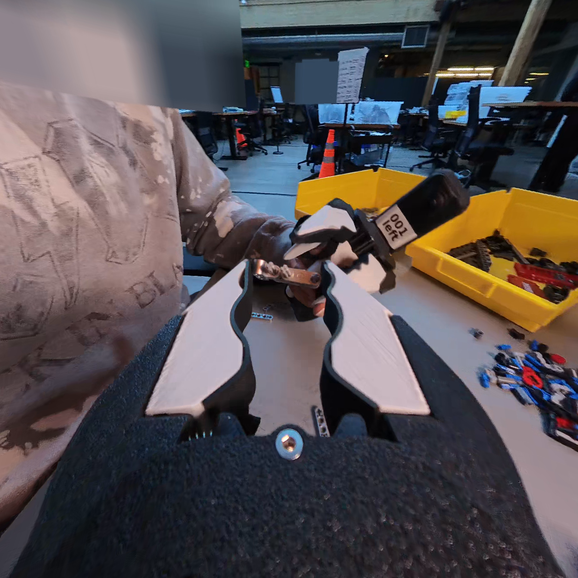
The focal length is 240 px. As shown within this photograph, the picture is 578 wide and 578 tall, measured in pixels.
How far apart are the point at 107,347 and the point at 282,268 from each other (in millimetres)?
198

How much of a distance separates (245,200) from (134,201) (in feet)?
9.511

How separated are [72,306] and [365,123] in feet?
9.801

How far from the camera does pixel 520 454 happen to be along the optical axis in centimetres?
20.1

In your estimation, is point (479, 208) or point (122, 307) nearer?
point (122, 307)

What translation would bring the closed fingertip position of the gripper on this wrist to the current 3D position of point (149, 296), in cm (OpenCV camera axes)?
(-15.1, 2.3, 11.0)

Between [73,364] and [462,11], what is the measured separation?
26.970ft

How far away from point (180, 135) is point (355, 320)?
1.201ft

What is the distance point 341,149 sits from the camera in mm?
2529

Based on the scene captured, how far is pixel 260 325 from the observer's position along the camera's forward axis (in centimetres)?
32.0

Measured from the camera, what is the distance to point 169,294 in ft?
0.917

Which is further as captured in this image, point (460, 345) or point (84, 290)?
point (460, 345)

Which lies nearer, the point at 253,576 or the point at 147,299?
the point at 253,576

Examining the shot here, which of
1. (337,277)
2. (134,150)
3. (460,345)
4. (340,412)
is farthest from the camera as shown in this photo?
(460,345)

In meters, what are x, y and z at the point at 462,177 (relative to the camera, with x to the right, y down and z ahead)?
(2.471, -1.585, 3.447)

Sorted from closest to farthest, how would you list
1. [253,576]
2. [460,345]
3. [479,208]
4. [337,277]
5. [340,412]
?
[253,576] → [340,412] → [337,277] → [460,345] → [479,208]

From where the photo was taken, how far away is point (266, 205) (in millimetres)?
2738

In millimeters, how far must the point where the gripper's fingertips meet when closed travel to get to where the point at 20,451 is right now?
259

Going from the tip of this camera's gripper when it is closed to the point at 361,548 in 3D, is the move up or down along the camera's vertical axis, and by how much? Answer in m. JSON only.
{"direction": "down", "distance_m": 0.056}

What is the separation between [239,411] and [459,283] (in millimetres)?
387

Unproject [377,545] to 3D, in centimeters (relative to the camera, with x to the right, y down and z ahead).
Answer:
(1.4, 4.2, 3.9)

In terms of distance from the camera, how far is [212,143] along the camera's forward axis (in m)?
3.366

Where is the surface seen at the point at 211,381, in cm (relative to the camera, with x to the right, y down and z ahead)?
(-2.2, 2.6, 6.9)

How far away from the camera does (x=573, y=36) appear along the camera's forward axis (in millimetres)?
4305

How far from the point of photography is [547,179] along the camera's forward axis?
2.667m

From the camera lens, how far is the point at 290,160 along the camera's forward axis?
4.623 meters

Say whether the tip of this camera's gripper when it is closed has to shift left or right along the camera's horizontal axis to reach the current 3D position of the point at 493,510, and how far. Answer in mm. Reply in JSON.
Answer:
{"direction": "right", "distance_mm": 39}
